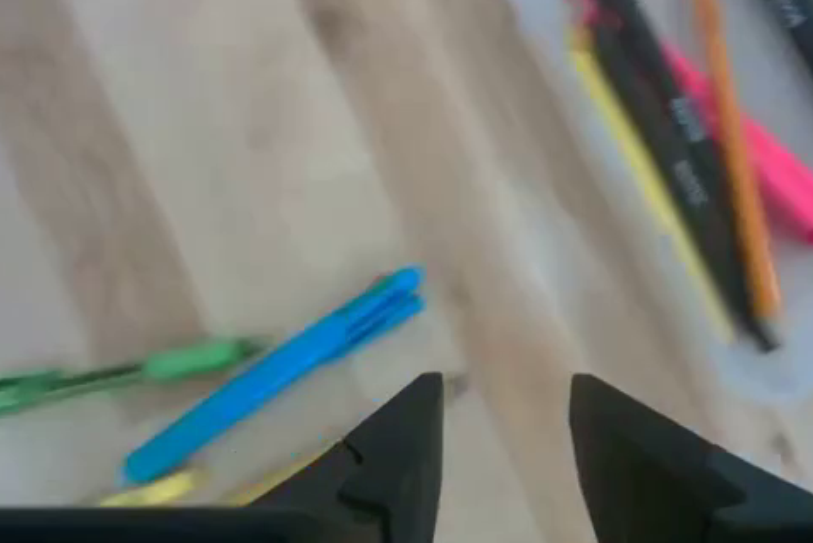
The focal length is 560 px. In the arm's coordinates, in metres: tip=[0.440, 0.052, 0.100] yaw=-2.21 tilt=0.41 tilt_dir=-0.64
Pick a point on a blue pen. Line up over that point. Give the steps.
Blue pen: at (278, 373)
Where the gripper would land: (480, 360)
Error right in the picture: about -0.077 m
Error up in the picture: about -0.005 m
Picture right, in the arm's axes = (cos(yaw), sin(yaw)) = (cos(-2.21), sin(-2.21)) = (-0.597, -0.803)
Picture up, in the arm's axes = (-sin(yaw), cos(yaw)) = (0.803, -0.597)
Move = error right * picture right + error up * picture up = -0.077 * (-0.597, -0.803) + (-0.005) * (0.803, -0.597) = (0.042, 0.065) m
Target = tip + move = (0.440, 0.052) + (0.042, 0.065) = (0.482, 0.117) m
Distance to move = sqrt(0.042^2 + 0.065^2) = 0.077 m
Already lined up (within 0.02 m)? 0.077 >= 0.02, so no
